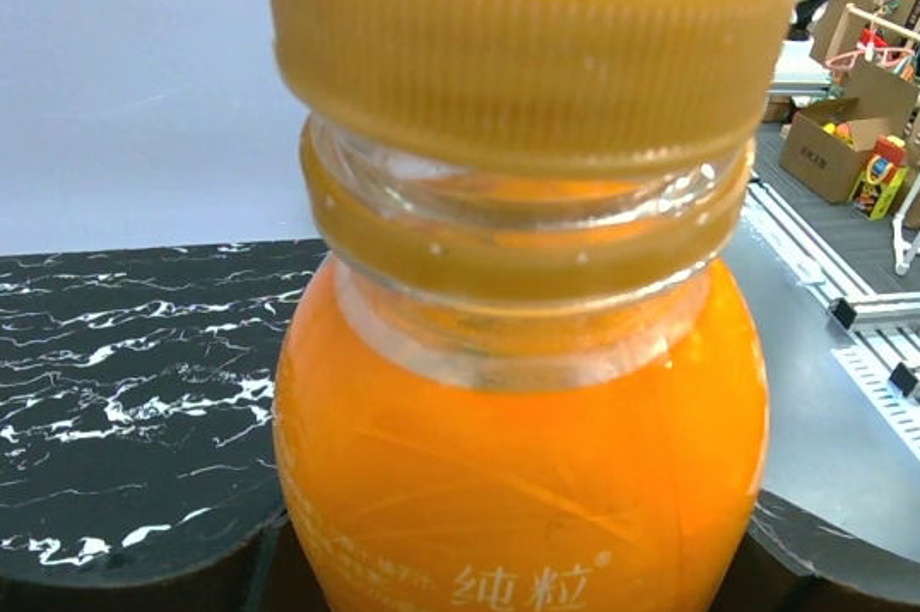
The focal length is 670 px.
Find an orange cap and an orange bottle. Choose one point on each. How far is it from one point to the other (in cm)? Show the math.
Orange cap: pixel (572, 62), depth ≈ 4.6 cm
Orange bottle: pixel (522, 417), depth ≈ 6.5 cm
Difference in the image plane ≈ 2.6 cm
Depth difference = 6.5 − 4.6 = 1.9 cm
Total distance = √(difference in the image plane² + depth difference²) = √(2.6² + 1.9²) = 3.2 cm
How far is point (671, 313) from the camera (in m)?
0.07
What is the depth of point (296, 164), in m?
0.78
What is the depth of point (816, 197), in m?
2.78
